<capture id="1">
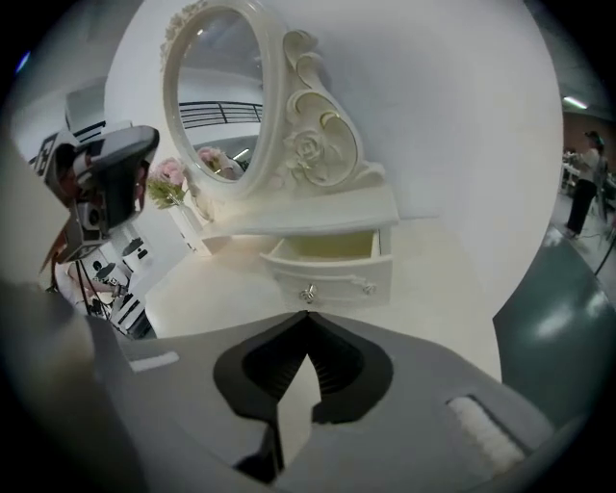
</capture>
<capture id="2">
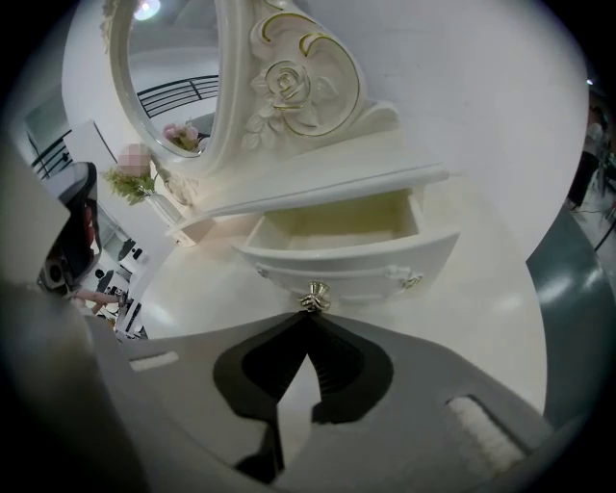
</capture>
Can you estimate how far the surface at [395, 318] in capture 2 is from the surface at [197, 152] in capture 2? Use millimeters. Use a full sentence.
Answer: The straight-line distance between the surface at [197, 152] in capture 2 and the surface at [395, 318] in capture 2 is 537mm.
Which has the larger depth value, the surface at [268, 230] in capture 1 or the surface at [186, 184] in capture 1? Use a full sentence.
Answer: Between the surface at [268, 230] in capture 1 and the surface at [186, 184] in capture 1, the one lying at greater depth is the surface at [186, 184] in capture 1.
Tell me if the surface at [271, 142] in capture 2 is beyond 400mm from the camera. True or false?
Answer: false
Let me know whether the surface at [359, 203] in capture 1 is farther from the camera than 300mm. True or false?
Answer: false
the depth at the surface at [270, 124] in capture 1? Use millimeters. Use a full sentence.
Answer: The estimated depth of the surface at [270, 124] in capture 1 from the camera is 230mm.
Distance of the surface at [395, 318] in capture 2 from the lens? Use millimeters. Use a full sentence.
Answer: The estimated depth of the surface at [395, 318] in capture 2 from the camera is 110mm.
